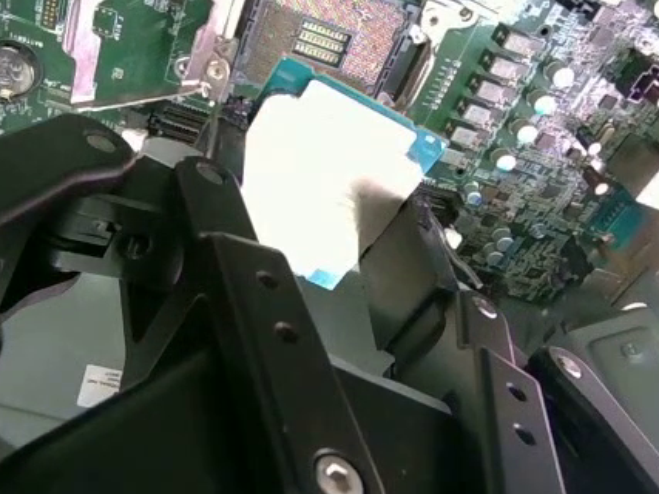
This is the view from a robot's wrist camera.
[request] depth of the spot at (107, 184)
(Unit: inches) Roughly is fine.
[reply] About 4 in from the camera.
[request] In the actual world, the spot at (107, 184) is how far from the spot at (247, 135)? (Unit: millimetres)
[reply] Best guess: 48 mm.
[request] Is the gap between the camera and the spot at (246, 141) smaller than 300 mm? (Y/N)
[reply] Y.
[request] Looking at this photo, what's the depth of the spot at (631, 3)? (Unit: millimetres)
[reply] The camera is 233 mm from the spot at (631, 3).
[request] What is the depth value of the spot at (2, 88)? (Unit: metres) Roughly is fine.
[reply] Its depth is about 0.23 m.
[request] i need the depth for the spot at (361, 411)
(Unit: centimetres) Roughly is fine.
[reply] Looks like 8 cm.
